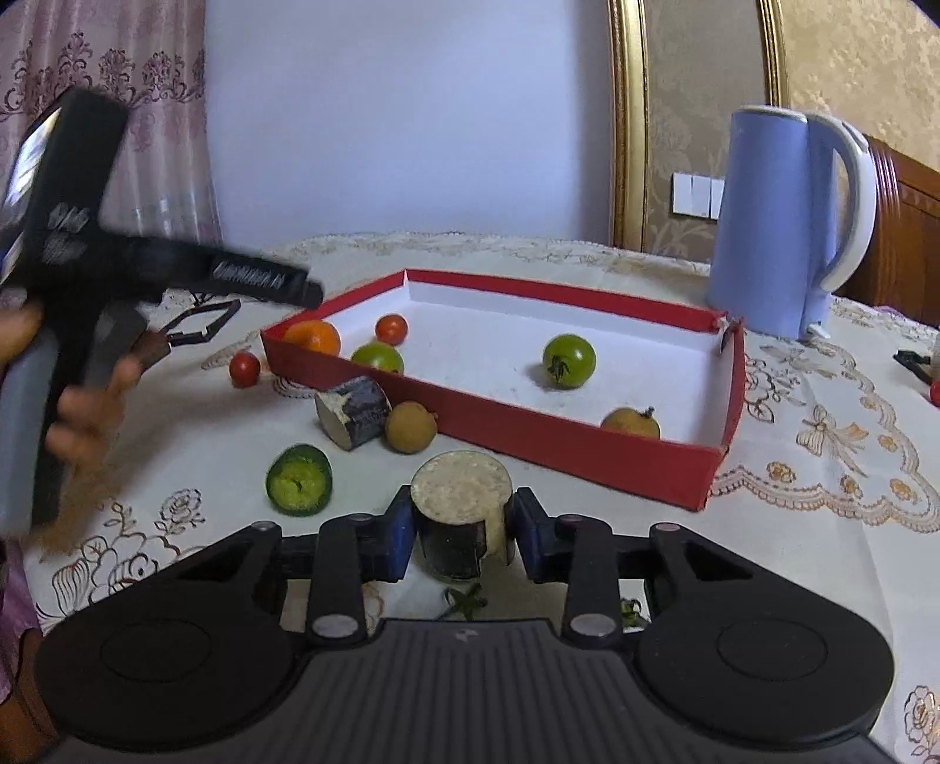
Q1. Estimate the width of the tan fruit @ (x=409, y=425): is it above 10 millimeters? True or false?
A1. true

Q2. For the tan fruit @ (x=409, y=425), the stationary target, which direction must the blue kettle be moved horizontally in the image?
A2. left

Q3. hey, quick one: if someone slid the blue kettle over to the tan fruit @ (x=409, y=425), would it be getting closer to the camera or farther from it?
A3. closer

